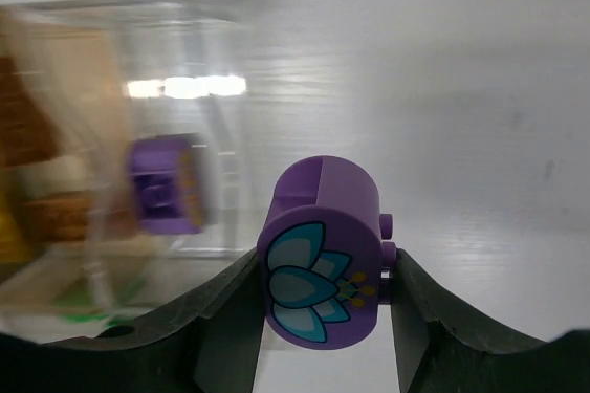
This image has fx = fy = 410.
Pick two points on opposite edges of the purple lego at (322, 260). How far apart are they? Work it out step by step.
True size ≈ 6.7 cm
Edge pixels: (298, 344), (352, 162)
Size in the image = sqrt((352 - 298)^2 + (344 - 162)^2) = 190 px
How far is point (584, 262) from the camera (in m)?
0.260
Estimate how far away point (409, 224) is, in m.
0.262
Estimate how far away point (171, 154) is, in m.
0.238
